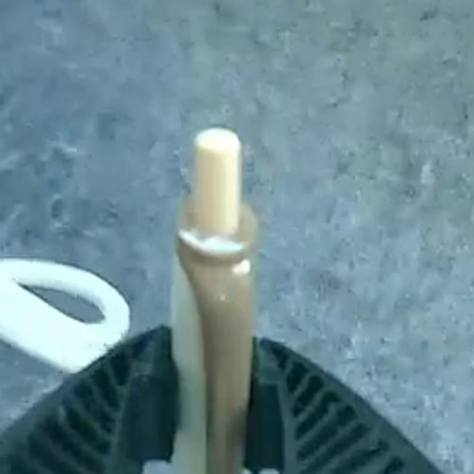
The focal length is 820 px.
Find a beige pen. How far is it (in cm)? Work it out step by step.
Position in the image: (215, 224)
Edge pixels: (180, 382), (250, 384)
Apparent size = √((250 − 180)² + (384 − 382)²) = 70 px
True size ≈ 1.0 cm
Depth = focal length × true size / apparent size = 820 × 1.0 / 70 = 11.7 cm
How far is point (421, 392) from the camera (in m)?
0.237
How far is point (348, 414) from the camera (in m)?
0.111
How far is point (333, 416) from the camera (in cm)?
11.0
